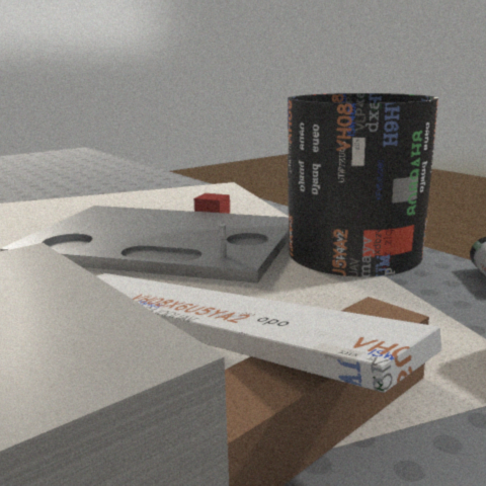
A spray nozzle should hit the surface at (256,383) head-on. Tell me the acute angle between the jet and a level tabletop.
90°
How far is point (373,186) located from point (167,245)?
175 millimetres
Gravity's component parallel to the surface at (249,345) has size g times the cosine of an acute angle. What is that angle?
0°
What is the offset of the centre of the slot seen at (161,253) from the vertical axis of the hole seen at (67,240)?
92 millimetres
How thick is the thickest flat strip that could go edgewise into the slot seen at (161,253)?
29 millimetres
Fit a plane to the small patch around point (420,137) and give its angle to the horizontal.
90°
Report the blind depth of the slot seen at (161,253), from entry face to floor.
3 millimetres
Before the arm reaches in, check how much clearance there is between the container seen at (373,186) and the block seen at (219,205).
105 millimetres
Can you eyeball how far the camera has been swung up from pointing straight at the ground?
72°
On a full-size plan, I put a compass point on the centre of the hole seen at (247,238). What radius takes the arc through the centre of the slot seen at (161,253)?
75 millimetres
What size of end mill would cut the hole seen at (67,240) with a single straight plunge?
42 millimetres
